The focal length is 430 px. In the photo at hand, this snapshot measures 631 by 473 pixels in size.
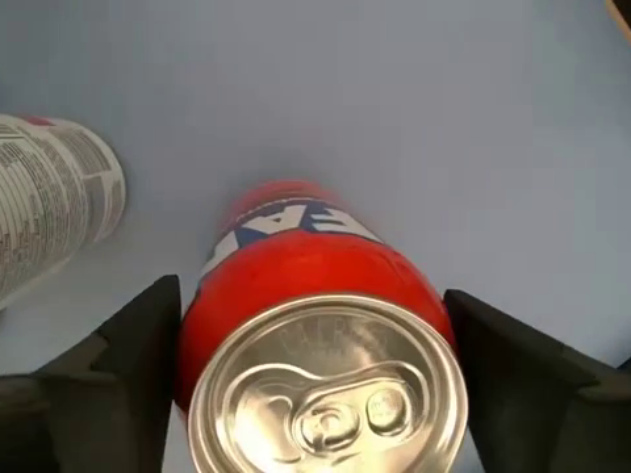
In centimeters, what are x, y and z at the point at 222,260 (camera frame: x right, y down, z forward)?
(-2.1, 0.6, 9.7)

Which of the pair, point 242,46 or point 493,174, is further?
point 493,174

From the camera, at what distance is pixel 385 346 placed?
3.21 inches

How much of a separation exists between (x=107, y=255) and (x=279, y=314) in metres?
0.11

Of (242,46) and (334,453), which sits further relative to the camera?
(242,46)

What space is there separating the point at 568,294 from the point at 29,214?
0.633ft

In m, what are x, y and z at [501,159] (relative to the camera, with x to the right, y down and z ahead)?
(0.069, -0.029, 0.165)

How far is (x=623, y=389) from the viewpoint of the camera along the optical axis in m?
0.07

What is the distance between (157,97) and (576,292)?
0.586ft

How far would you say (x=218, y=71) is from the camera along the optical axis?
14.6cm

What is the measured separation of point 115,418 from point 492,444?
2.91 inches

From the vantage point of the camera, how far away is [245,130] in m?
0.15

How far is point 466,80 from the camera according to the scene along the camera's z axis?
0.16 m

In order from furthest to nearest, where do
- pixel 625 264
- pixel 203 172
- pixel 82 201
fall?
pixel 625 264
pixel 203 172
pixel 82 201

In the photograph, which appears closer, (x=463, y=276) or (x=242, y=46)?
(x=242, y=46)

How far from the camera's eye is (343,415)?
83mm

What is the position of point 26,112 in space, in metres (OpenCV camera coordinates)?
(-0.102, -0.044, 0.142)

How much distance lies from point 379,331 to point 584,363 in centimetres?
3.4

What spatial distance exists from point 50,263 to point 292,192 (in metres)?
0.08

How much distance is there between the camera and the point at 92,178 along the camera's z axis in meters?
0.14

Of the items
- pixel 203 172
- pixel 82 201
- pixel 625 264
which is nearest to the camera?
pixel 82 201

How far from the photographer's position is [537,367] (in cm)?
7.7

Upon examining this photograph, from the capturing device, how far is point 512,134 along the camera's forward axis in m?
0.16
